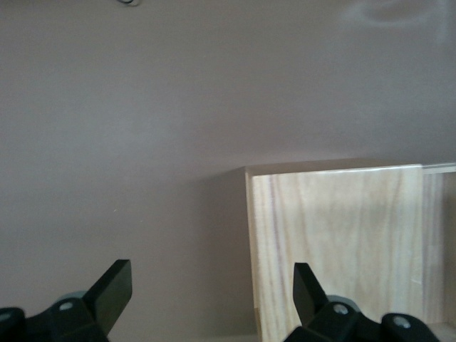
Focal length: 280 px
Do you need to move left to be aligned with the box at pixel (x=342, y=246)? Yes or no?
No.

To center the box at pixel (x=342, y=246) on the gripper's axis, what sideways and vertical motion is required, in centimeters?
right: 18, down: 7

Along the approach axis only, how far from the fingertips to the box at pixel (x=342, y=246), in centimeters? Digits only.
26

